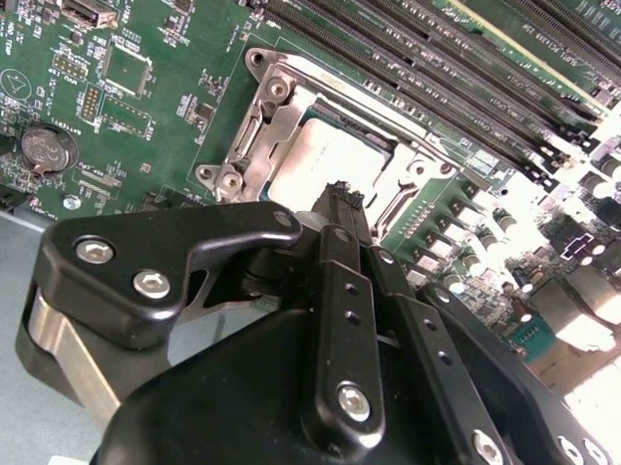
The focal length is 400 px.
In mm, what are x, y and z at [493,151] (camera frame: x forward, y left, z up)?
(169, -79, 35)

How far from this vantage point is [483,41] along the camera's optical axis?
0.485 feet

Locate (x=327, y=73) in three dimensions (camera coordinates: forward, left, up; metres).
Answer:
(0.158, -0.007, 0.064)

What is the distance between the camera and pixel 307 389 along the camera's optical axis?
66mm

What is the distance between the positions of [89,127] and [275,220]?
115mm

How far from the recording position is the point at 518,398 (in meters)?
0.090

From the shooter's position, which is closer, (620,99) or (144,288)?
(144,288)

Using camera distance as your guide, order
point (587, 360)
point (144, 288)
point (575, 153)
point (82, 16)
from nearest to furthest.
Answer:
point (144, 288), point (82, 16), point (575, 153), point (587, 360)

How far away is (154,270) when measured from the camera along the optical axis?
7.4cm

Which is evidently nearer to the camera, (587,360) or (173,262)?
(173,262)

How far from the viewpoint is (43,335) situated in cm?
7.3

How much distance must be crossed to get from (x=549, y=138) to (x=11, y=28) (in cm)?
22.2

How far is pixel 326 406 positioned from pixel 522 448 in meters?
0.051

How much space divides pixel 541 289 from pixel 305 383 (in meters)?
0.192

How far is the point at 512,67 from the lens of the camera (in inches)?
6.00

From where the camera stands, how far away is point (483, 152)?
0.574 ft

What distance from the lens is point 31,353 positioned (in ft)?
0.255

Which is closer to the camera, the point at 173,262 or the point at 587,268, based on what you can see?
the point at 173,262

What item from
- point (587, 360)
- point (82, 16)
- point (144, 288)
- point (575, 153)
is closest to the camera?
point (144, 288)

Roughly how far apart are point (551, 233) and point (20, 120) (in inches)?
10.03

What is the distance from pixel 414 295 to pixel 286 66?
99 millimetres

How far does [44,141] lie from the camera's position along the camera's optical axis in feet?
0.556

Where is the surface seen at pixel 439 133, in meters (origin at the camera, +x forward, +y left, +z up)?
(0.171, -0.056, 0.043)
